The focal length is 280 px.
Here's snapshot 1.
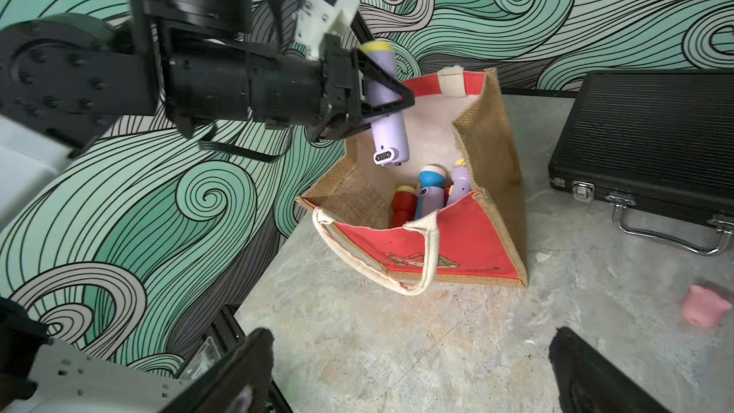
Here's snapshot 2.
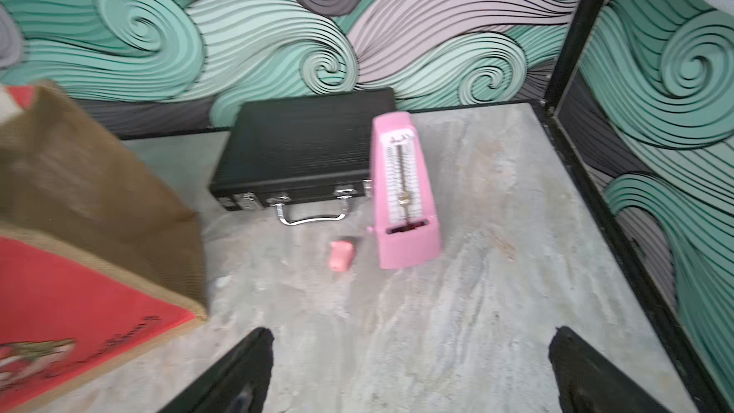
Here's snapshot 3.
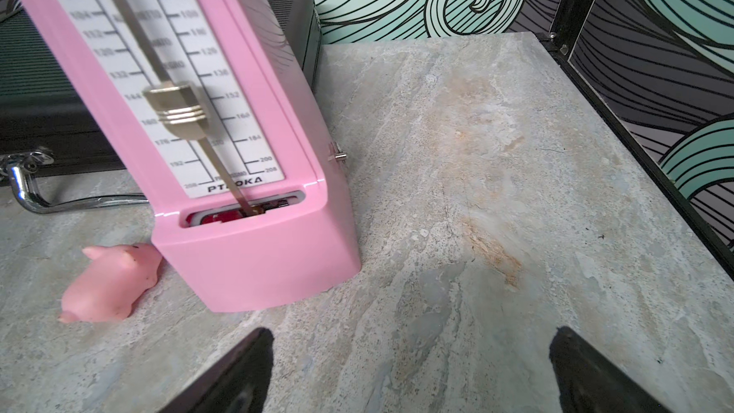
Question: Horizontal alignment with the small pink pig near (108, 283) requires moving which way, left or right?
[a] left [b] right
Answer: a

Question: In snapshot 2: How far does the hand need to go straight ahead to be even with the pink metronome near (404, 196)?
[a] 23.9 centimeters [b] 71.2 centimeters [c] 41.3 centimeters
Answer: a

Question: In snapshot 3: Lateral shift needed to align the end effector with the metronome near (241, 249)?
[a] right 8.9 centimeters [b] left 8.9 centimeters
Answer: b

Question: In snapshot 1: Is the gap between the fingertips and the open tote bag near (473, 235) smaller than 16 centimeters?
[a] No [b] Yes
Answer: a

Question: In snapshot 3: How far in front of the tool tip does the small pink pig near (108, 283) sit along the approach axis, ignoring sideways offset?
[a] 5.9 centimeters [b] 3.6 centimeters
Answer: a

